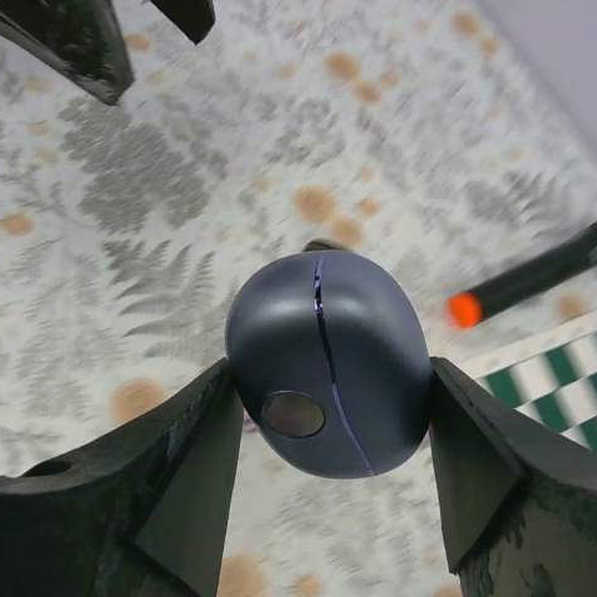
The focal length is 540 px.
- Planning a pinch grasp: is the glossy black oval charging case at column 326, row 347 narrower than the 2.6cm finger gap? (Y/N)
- N
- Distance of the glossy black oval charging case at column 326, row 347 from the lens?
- 115mm or so.
